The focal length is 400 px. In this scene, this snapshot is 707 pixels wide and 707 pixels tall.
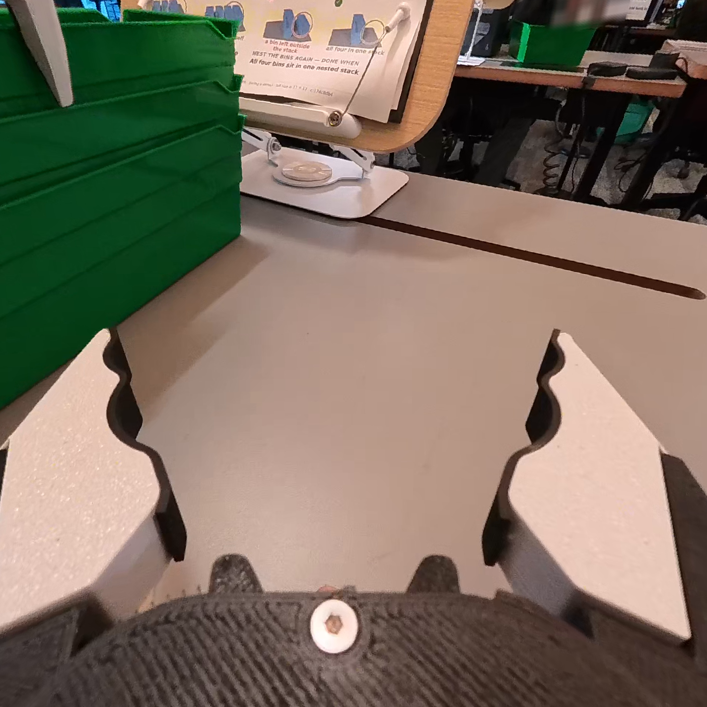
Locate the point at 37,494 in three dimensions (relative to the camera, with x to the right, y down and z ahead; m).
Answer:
(-0.055, 0.024, 0.067)

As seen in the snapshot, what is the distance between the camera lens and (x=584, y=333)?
30.3 cm

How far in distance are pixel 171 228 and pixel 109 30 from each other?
11.6cm

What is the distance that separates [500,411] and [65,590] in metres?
0.23

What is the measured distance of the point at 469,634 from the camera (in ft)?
0.17

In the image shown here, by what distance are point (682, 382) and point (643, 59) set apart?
1831mm

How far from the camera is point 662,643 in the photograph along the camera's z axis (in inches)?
2.17

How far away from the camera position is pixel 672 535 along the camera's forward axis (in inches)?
2.66

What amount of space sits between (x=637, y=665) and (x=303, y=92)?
1.245 ft

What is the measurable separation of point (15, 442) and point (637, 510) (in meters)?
0.12

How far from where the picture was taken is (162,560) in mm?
69

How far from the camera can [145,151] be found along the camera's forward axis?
24.4 centimetres

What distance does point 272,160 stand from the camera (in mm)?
520

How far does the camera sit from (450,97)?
1486mm

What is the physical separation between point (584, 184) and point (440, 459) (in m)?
1.87

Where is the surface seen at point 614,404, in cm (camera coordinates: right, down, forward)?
(5.8, 1.1, 9.4)

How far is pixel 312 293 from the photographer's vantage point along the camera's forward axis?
1.044 ft

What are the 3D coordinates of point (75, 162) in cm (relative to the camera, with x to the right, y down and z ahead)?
(-15.0, -10.3, 20.4)
